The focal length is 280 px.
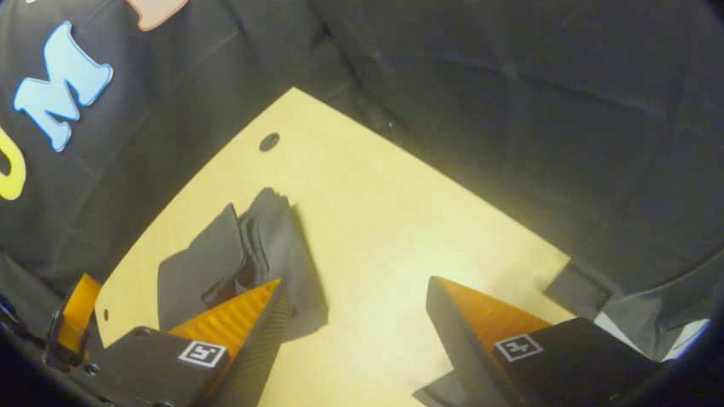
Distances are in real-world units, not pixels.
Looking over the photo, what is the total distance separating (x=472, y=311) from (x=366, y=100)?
80.9 cm

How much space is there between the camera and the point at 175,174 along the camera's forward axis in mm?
685

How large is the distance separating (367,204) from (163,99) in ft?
2.07

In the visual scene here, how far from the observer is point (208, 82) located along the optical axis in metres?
0.60

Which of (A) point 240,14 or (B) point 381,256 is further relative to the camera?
(A) point 240,14

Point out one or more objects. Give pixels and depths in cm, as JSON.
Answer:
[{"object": "folded jeans", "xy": [274, 234], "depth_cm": 35.1}]

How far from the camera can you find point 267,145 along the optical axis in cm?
53.0

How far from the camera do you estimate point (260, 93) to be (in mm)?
711

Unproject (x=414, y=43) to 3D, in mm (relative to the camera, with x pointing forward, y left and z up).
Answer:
(470, -110, 359)

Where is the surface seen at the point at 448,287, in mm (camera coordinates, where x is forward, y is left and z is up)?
(129, -43, -47)

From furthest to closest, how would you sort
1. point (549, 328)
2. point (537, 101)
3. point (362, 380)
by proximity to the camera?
point (537, 101) → point (362, 380) → point (549, 328)

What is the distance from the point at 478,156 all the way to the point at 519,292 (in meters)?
0.46

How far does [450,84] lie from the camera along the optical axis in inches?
19.79

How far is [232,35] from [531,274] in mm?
828

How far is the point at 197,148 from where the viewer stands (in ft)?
2.25

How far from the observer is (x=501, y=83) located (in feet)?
1.32

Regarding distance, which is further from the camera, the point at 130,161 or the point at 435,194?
the point at 130,161

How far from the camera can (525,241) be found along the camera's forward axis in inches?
10.10
